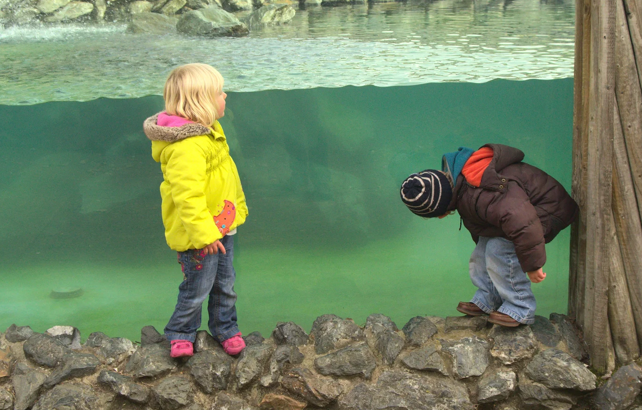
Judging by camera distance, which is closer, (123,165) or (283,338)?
(283,338)

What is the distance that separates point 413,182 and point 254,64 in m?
4.03

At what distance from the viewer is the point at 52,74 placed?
6.05 metres

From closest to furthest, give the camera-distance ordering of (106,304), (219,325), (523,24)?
(219,325)
(106,304)
(523,24)

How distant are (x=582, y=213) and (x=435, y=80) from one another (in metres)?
3.94

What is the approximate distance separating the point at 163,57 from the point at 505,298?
4.54 meters

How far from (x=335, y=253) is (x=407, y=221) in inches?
31.8

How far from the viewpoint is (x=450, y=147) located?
5.97 meters

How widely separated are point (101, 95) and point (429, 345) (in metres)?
4.37

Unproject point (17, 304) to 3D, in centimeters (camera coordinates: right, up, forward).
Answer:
(-239, -78, 469)

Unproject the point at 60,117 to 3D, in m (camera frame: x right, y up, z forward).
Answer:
(-2.53, 0.85, 5.78)

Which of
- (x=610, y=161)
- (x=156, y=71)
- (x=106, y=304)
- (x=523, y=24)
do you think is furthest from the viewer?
(x=523, y=24)

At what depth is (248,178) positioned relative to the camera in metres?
5.09

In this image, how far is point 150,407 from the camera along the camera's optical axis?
2.67 metres

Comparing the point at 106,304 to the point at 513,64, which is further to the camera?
the point at 513,64

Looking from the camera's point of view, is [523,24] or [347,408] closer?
[347,408]

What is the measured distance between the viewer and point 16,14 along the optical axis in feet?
21.7

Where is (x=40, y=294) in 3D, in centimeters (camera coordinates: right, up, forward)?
(-223, -71, 474)

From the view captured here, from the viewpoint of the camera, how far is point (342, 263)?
16.3 feet

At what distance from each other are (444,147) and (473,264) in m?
3.19

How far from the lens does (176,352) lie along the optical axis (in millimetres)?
2739

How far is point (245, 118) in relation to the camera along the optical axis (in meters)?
5.59

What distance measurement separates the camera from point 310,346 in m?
2.90
